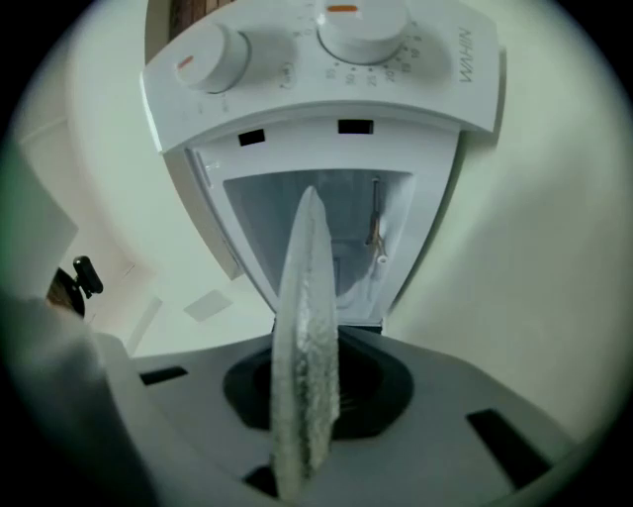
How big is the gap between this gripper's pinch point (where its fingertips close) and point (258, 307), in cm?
74.9

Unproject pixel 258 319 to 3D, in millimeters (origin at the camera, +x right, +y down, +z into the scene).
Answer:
(-311, 334, 690)

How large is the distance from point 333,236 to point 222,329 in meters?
0.73

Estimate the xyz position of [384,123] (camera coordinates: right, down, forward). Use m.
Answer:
(0.043, -0.087, 0.076)

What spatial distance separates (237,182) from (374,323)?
0.34 metres

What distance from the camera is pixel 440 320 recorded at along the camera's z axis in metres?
0.12

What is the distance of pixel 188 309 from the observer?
634 millimetres

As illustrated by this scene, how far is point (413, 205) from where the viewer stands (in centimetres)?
11.8

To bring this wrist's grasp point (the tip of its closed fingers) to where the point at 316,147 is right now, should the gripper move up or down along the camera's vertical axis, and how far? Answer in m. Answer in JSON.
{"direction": "up", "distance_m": 0.132}

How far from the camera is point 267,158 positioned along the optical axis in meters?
0.10

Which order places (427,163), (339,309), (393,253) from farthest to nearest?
(339,309)
(393,253)
(427,163)

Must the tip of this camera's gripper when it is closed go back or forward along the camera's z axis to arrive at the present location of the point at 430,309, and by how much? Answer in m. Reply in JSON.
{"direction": "forward", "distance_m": 0.040}

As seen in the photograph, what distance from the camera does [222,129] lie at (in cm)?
8.3

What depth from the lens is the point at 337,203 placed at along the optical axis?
413 mm

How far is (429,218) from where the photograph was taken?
4.86 inches

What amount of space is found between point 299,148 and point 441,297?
0.637 feet

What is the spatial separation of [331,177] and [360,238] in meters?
0.21

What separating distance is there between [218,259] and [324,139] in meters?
0.72

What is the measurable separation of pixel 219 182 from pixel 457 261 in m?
0.24

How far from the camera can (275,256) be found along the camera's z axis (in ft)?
0.81

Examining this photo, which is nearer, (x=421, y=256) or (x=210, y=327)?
(x=421, y=256)

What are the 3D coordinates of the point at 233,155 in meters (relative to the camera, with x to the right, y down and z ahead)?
(-0.073, -0.083, 0.104)

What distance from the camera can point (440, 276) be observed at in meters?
0.14

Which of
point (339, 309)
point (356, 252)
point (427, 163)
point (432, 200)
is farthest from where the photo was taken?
point (356, 252)

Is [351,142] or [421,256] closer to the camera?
[351,142]

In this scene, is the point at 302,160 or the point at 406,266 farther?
the point at 406,266

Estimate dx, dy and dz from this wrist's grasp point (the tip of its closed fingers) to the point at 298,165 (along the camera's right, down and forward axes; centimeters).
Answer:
(-1.0, -12.3, 0.2)
